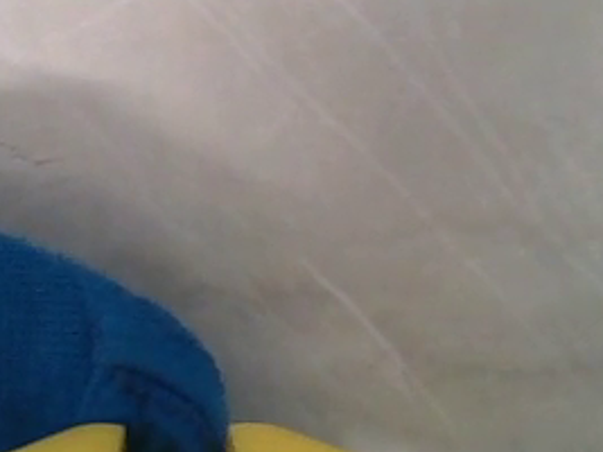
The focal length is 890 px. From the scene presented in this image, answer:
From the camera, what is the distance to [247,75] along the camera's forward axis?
10.4 cm

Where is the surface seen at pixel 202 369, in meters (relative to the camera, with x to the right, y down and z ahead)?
(-0.011, 0.016, 0.099)

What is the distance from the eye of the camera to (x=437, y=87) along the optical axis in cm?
10.1

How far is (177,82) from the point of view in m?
0.10

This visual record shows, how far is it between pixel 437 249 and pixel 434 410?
0.74 inches

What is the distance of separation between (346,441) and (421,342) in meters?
0.01

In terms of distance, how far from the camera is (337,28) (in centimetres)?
10.2

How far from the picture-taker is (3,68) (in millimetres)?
108

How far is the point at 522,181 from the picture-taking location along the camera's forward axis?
0.10 metres

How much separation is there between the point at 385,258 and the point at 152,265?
0.092 ft

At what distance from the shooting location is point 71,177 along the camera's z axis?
10.9 centimetres

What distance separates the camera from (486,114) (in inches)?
3.98

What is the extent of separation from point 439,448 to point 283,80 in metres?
0.05

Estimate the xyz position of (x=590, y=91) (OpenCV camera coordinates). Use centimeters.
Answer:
(3.0, -1.5, 9.9)

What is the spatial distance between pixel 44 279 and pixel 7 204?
0.71 inches

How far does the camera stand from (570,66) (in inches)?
3.90

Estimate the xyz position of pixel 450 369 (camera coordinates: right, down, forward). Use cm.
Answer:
(1.6, 1.6, 10.7)
